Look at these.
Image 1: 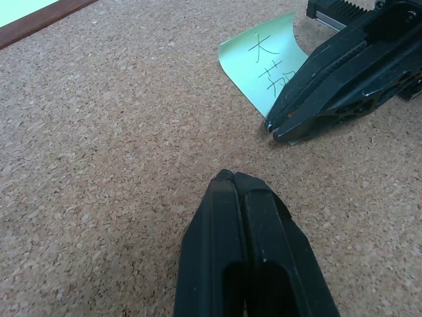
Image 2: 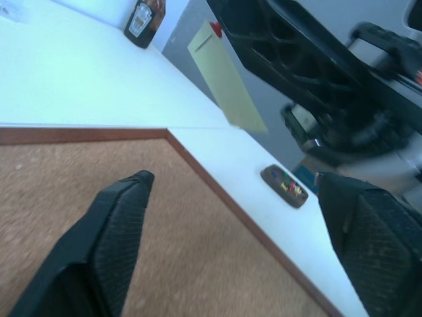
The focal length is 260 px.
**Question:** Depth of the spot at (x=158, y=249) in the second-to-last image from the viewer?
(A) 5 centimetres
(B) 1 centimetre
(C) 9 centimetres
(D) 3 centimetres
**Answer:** (C) 9 centimetres

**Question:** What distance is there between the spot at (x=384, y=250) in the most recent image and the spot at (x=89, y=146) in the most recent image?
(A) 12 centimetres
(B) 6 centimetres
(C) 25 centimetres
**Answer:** (C) 25 centimetres

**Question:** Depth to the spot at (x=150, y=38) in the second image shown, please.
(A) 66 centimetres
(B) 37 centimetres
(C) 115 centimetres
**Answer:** (A) 66 centimetres

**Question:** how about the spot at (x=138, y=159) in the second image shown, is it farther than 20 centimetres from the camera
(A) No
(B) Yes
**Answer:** (B) Yes

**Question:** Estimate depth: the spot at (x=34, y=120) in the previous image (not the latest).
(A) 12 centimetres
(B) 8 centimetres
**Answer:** (A) 12 centimetres

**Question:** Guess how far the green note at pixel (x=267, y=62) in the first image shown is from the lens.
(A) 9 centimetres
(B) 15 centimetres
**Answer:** (B) 15 centimetres

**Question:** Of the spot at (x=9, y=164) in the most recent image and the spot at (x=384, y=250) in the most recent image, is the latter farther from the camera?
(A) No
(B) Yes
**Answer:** (A) No

